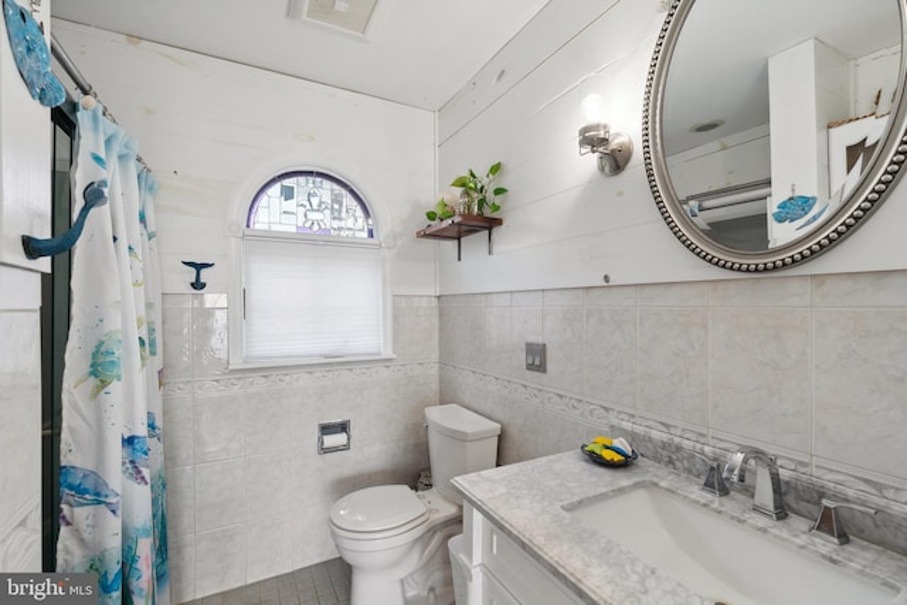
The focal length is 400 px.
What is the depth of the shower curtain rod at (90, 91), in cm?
101.1
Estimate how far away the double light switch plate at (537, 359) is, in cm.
167.2
